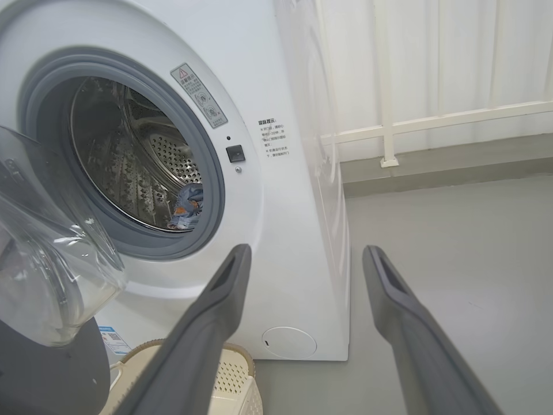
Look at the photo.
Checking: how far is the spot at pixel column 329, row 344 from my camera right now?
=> 521mm, roughly.
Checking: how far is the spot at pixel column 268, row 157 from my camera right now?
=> 368mm, roughly.
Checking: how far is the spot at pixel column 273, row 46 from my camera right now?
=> 311mm, roughly.
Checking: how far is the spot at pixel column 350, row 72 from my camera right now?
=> 1159mm, roughly.
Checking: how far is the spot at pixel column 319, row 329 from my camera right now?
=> 506mm, roughly.
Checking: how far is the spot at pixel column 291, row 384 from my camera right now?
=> 553mm, roughly.
